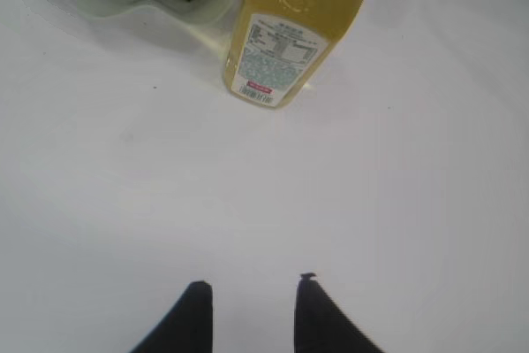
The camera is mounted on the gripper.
The bottle near (282, 45) — how far ahead of the fingertips along the approach axis? No need to be exact.
Answer:
I'd say 0.15 m.
Calculate the end-effector-frame translation, excluding approach, that aligns the gripper with the bottle near (282, 45). No need to be exact.
Answer:
Translate 0.02 m right and 0.07 m up.
